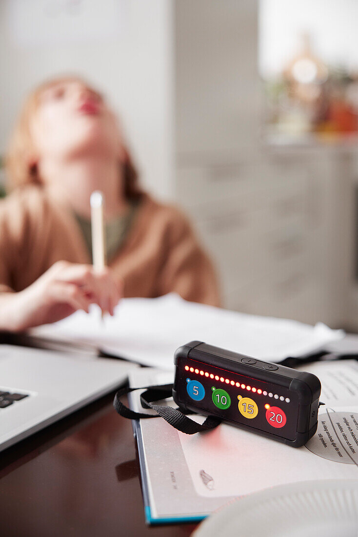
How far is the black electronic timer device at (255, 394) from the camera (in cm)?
45.3
